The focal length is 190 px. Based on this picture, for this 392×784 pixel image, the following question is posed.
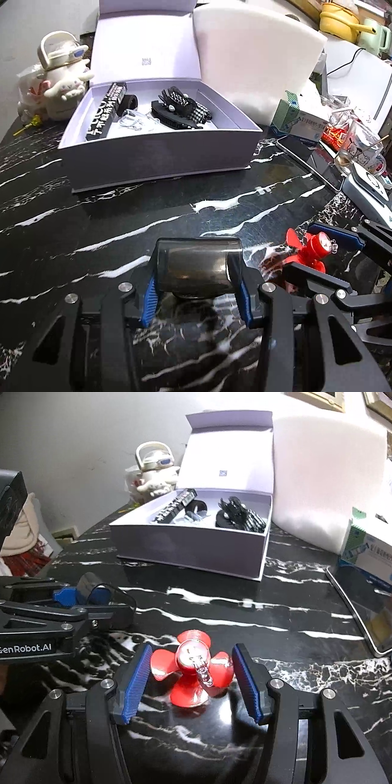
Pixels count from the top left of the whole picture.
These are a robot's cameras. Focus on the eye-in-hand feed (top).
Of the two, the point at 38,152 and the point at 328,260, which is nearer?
the point at 328,260

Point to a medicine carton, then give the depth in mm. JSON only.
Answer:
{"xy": [301, 120], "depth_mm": 305}

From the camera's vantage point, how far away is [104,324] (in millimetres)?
50

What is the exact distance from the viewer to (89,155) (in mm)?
151

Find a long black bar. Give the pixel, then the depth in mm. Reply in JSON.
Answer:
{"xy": [105, 116], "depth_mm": 223}

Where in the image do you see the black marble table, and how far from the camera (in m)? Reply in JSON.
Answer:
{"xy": [105, 229], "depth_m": 0.153}

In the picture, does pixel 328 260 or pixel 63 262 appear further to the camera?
pixel 328 260

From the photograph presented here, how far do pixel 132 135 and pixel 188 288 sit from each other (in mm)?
135

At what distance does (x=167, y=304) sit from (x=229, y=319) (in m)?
0.049

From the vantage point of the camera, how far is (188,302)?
12.3 cm

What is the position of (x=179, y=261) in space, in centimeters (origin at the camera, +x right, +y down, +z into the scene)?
(-0.8, 3.1, 8.4)

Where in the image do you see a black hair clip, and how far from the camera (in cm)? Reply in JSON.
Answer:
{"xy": [179, 109], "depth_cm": 27.9}

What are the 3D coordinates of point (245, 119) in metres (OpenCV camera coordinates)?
(0.066, -0.103, 0.226)

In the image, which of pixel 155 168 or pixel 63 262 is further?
pixel 155 168

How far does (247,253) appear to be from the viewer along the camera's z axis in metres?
0.158

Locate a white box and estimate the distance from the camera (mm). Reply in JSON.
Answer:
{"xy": [162, 154], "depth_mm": 182}

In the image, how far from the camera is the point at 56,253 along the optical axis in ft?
0.414

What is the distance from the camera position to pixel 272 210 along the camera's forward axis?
0.197m

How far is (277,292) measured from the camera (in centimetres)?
6.9

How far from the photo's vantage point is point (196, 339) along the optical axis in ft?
0.340

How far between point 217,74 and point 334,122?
45.8 centimetres

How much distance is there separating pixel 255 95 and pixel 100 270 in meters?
0.376

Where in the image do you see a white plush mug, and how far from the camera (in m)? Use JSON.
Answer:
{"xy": [65, 78], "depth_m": 0.210}
